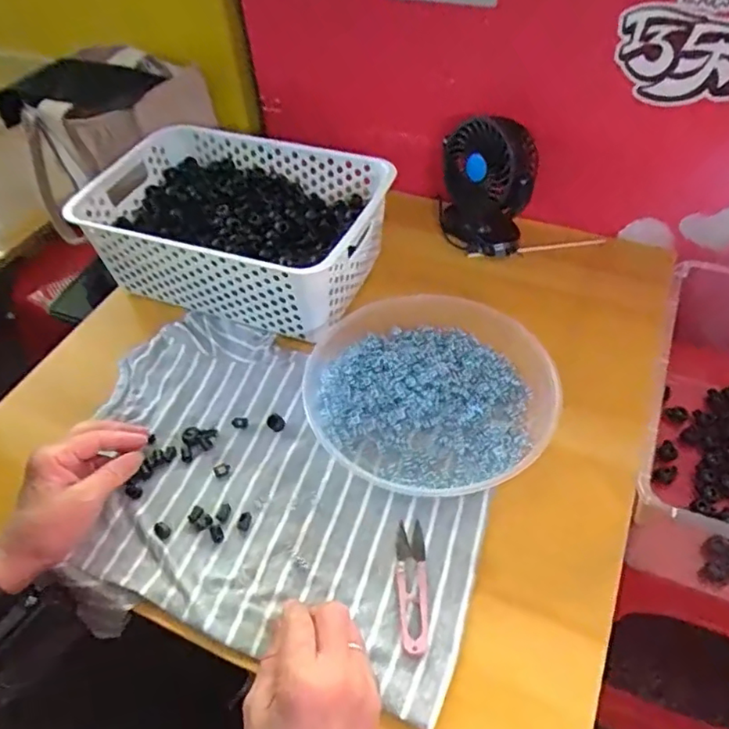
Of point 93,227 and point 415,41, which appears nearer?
point 93,227

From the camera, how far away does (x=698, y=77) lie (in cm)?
56.1

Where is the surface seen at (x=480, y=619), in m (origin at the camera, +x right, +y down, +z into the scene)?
(0.087, 0.190, 0.435)

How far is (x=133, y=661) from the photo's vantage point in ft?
1.611

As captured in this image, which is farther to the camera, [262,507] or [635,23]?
[635,23]

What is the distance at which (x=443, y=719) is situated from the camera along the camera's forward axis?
392mm

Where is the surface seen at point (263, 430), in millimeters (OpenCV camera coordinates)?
(-95, 63, 554)

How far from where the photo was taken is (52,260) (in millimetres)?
824

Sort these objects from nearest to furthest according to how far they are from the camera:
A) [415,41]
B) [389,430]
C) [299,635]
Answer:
1. [299,635]
2. [389,430]
3. [415,41]

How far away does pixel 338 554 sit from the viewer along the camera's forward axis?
47.1cm

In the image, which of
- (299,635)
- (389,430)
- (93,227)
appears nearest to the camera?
(299,635)

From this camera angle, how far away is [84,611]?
492mm

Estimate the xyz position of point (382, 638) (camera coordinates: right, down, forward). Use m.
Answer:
(0.014, 0.202, 0.430)

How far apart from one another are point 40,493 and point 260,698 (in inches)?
8.92

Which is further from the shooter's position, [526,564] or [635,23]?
[635,23]

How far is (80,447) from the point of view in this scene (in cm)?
48.7

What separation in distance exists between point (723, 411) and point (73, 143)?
0.860 m

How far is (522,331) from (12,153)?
72.2 cm

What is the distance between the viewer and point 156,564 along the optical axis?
476mm

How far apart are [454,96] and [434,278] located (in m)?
0.385

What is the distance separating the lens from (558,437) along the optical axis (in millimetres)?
527

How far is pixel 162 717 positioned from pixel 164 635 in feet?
0.201

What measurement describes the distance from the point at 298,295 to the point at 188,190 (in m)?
0.254
